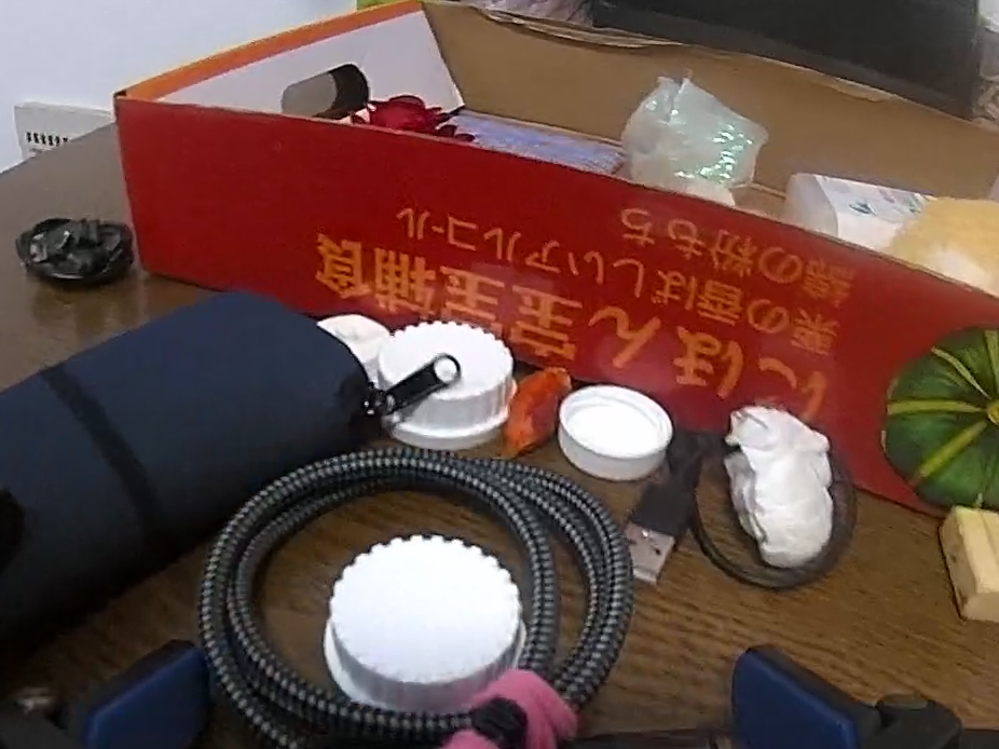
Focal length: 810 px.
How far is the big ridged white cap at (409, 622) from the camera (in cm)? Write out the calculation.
Real size ≈ 3.8 cm
Edges: (326, 620), (524, 626)
Size in the image = √((524 - 326)² + (626 - 620)²) = 198 px
Depth = focal length · real size / size in the image = 810 · 3.8 / 198 = 15.5 cm
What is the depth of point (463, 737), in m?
0.119
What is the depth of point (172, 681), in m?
0.119
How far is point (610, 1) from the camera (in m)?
0.494
